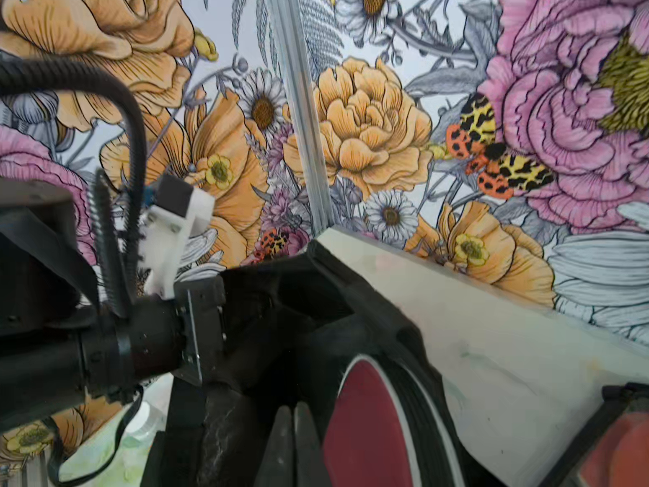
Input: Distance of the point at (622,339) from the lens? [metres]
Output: 0.464 m.
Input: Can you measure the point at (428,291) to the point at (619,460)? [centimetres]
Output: 28.4 cm.
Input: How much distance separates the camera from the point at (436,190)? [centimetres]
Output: 54.4 cm.
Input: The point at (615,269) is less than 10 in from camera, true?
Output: No.
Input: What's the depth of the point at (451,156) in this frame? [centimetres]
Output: 49.5 cm.
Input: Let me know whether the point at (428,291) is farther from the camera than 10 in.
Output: Yes.
